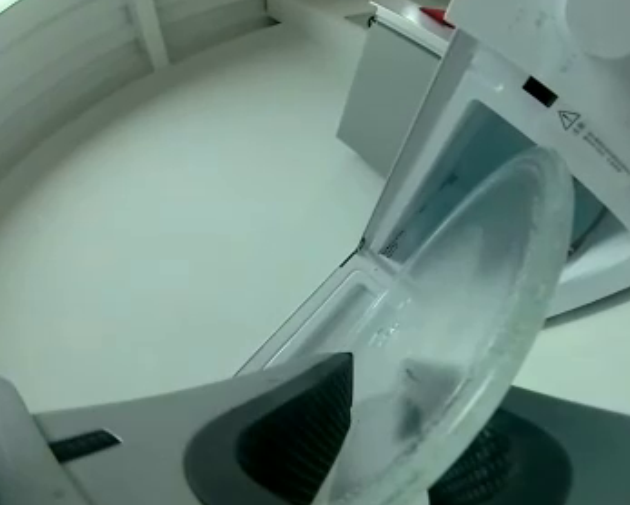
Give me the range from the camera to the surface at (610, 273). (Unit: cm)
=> 14.3 cm.
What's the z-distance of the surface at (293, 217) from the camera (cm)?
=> 102.4 cm.
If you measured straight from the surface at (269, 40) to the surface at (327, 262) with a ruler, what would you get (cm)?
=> 156.7 cm.
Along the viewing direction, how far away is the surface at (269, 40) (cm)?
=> 154.9 cm.
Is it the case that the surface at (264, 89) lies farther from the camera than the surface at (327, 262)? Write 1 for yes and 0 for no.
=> 1
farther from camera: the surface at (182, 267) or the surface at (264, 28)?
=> The surface at (264, 28).
